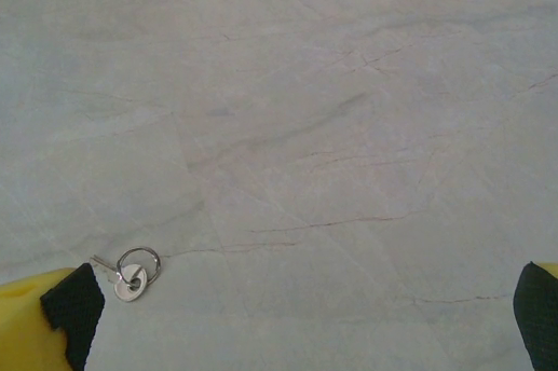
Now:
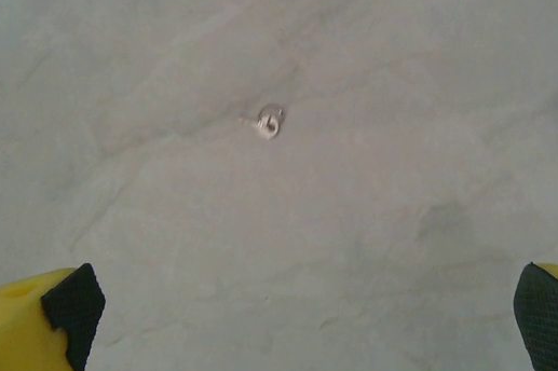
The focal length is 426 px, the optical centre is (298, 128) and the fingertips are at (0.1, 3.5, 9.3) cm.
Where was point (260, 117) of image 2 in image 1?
[122, 265]
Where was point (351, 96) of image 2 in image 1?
[267, 259]
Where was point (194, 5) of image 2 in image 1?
[99, 101]
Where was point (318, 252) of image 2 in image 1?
out of view
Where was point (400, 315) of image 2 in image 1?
out of view
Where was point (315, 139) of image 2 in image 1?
[196, 318]
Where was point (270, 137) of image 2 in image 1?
[127, 300]
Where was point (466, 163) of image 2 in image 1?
out of view
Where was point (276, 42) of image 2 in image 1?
[186, 164]
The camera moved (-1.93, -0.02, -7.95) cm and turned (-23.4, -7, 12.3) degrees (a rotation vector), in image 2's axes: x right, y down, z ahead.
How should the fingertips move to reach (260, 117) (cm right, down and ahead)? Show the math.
In image 1: (122, 265)
Lens distortion: small
Corrected for the turn = (122, 265) rotated by (23.4, 7, -12.3) degrees = (200, 111)
Disparity in x = 200 − 260 = -60 px
Pixels from centre = 200 − 298 = -98 px
Depth = (focal length × move right − pixels from centre × move ahead) / disparity = (426 × (-1.93) − (-98) × (-7.95)) / (-60) = (-822.18 − 779.1) / (-60) = -1601.28 / (-60) = 26.7 cm
Right of the camera = (x − centre x) × depth / focal length = (260 − 298) × 26.7 / 426 = -2.4 cm
Down from the camera = (y − centre y) × depth / focal length = (117 − 128) × 26.7 / 426 = -0.7 cm
Offset = (right, down, depth) − fingertips = (-2.4, -0.7, 26.7) − (0.1, 3.5, 9.3) = (-2.5, -4.2, 17.4) cm
Between the fingers? no
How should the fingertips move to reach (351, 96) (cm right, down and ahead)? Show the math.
In image 1: (267, 259)
Lens distortion: small
Corrected for the turn = (267, 259) rotated by (23.4, 7, -12.3) degrees = (329, 80)
Disparity in x = 329 − 351 = -22 px
Pixels from centre = 329 − 298 = 31 px
Depth = (focal length × move right − pixels from centre × move ahead) / disparity = (426 × (-1.93) − 31 × (-7.95)) / (-22) = (-822.18 − (-246.45)) / (-22) = -575.73 / (-22) = 26.2 cm
Right of the camera = (x − centre x) × depth / focal length = (351 − 298) × 26.2 / 426 = 3.3 cm
Down from the camera = (y − centre y) × depth / focal length = (96 − 128) × 26.2 / 426 = -2.0 cm
Offset = (right, down, depth) − fingertips = (3.3, -2.0, 26.2) − (0.1, 3.5, 9.3) = (3.2, -5.5, 16.9) cm
Between the fingers? no
